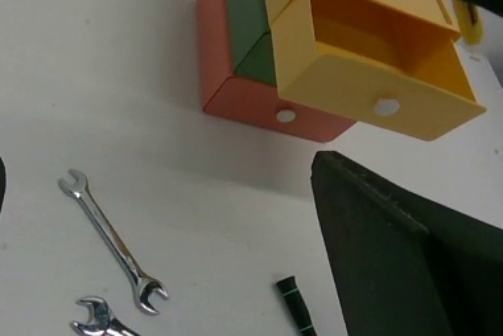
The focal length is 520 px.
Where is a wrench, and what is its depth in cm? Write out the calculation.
Position in the image: (144, 283)
Edge pixels: (70, 183), (149, 294)
Span in the image = √((149 − 70)² + (294 − 183)²) = 136 px
True span ≈ 12.1 cm
Depth = focal length × true span / span in the image = 520 × 12.1 / 136 = 46.3 cm
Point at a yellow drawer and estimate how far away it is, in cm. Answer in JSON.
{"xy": [355, 58], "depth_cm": 40.0}
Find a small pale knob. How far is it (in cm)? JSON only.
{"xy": [386, 107], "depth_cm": 44.8}
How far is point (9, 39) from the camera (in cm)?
54.5
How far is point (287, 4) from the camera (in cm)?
47.2
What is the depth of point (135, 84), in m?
0.58
